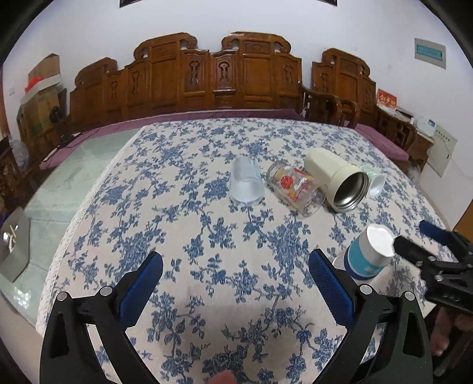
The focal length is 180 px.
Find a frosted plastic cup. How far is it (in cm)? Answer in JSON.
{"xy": [247, 187], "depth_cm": 31.5}
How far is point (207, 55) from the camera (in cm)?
100.9
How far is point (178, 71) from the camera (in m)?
1.051
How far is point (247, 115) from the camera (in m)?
1.100
